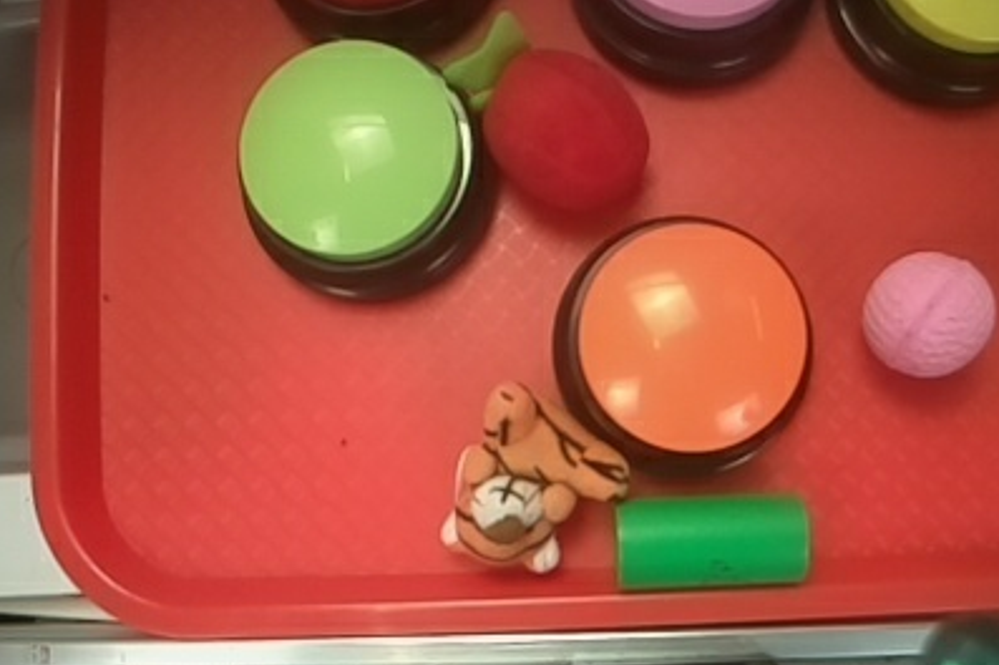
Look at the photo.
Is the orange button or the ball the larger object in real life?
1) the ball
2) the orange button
2
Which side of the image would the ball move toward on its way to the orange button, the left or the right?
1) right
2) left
2
